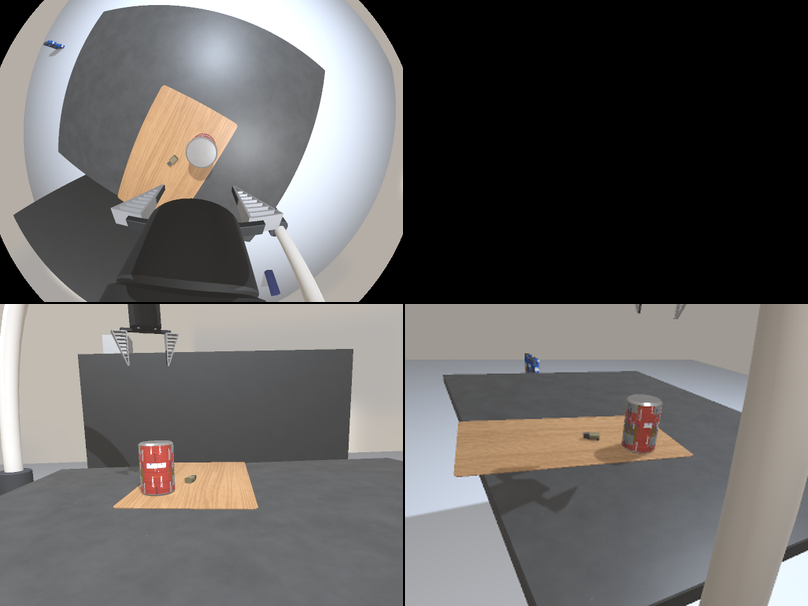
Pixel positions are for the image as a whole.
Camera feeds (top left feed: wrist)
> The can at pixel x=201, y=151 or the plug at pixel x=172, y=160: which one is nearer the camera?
The can is nearer the lens.
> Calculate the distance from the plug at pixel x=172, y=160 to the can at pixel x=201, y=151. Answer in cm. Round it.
I get 14 cm.
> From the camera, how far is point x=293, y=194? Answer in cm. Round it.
It's roughly 111 cm from the lens.
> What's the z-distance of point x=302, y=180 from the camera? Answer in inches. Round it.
Approximately 43 in.
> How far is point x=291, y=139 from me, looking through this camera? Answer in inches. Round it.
It's about 15 in away.
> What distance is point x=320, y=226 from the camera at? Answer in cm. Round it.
Around 120 cm.
